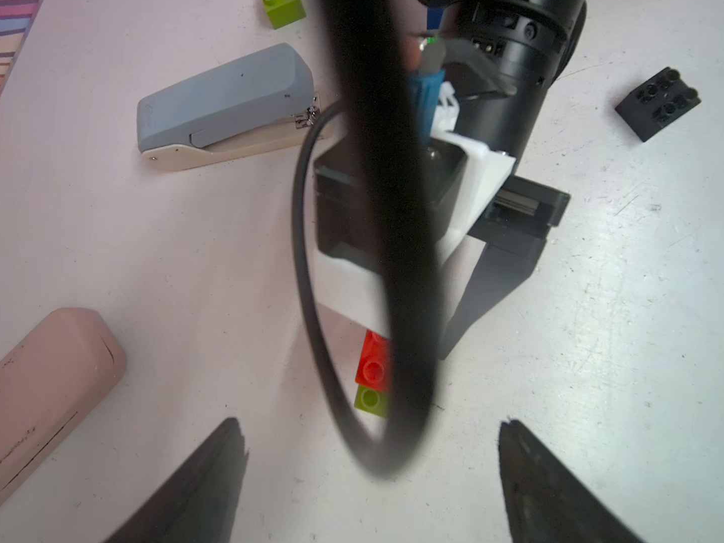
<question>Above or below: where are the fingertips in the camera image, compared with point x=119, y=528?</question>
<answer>above</answer>
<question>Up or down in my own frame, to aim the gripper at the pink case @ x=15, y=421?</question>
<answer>down</answer>
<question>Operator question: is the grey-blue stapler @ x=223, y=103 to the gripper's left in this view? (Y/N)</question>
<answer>Y</answer>
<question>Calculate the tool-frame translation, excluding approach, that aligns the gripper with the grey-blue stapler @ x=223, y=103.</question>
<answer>9.8 centimeters to the left, 6.7 centimeters up</answer>
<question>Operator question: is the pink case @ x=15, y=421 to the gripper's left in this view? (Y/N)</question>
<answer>Y</answer>
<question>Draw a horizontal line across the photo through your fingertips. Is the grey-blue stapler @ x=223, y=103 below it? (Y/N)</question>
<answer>N</answer>
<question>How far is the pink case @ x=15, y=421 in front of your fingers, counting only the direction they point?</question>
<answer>10.1 centimeters</answer>
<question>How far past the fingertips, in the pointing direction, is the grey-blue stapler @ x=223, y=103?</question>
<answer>18.5 centimeters</answer>
